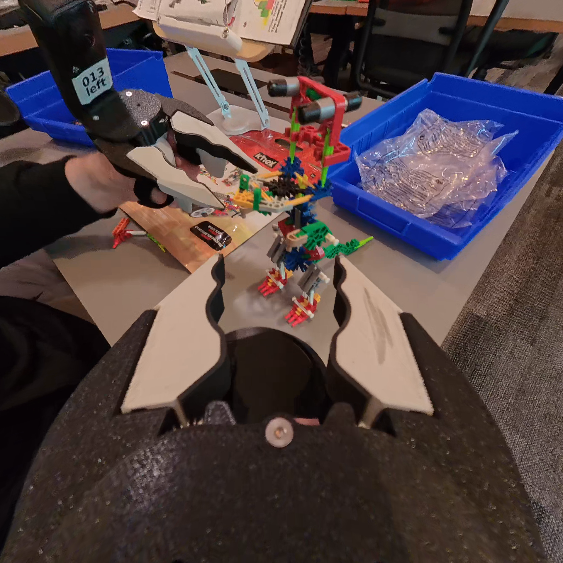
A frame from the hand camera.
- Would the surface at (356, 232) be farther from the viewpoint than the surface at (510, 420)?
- no
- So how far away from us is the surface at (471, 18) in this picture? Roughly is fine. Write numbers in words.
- forty-three inches
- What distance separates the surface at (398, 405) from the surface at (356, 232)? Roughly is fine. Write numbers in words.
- thirteen inches
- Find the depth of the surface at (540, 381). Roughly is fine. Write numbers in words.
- thirty-four inches
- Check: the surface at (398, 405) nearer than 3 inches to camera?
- yes
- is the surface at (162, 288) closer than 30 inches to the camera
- yes
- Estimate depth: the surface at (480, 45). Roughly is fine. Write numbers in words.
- forty inches
